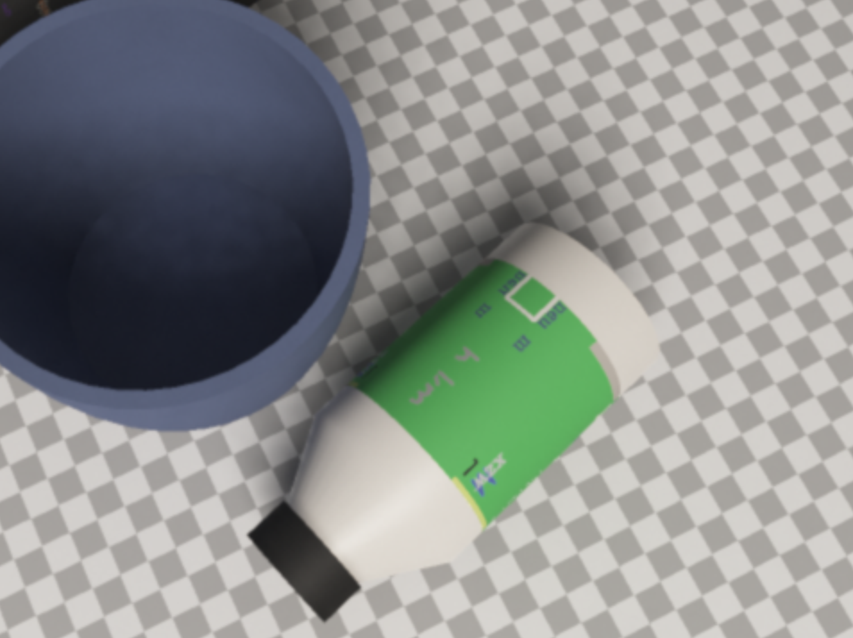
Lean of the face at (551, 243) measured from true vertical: 56 deg
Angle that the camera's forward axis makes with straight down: 15 deg
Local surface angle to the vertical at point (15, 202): 6 deg
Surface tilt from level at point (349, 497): 31 deg
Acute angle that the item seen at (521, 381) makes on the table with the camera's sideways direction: 44 deg
